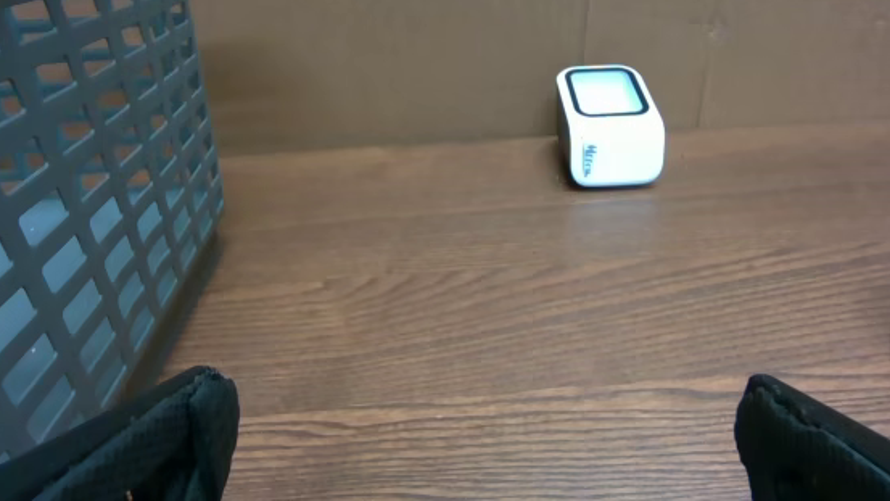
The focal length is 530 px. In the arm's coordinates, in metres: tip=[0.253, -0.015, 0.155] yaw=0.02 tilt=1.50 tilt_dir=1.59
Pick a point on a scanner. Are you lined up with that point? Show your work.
Scanner: at (610, 126)
Where the gripper would land if lowered straight down: below the picture
Offset right in the picture ≈ 0.115 m
Offset up in the picture ≈ 0.394 m
Picture right, in the arm's axes = (cos(yaw), sin(yaw)) = (cos(0.02), sin(0.02)) = (1.000, 0.020)
Picture up, in the arm's axes = (-sin(yaw), cos(yaw)) = (-0.020, 1.000)
Move = offset right × picture right + offset up × picture up = 0.115 × (1.000, 0.020) + 0.394 × (-0.020, 1.000) = (0.107, 0.396) m
Target = tip + move = (0.253, -0.015) + (0.107, 0.396) = (0.360, 0.381) m
Length of the move = √(0.107² + 0.396²) = 0.410 m
Lined up (within 0.02 m)? 0.410 ≥ 0.02, so no
